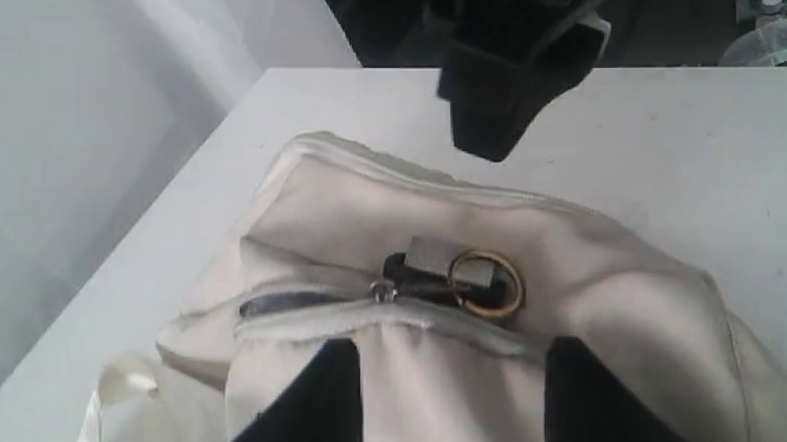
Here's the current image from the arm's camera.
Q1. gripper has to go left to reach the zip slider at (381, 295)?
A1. yes

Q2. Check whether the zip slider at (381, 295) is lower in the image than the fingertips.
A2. No.

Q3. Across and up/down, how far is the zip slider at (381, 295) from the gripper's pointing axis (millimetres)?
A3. It's 21 mm left and 34 mm down in the gripper's frame.

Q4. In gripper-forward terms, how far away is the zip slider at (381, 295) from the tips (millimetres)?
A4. About 98 mm along the axis.

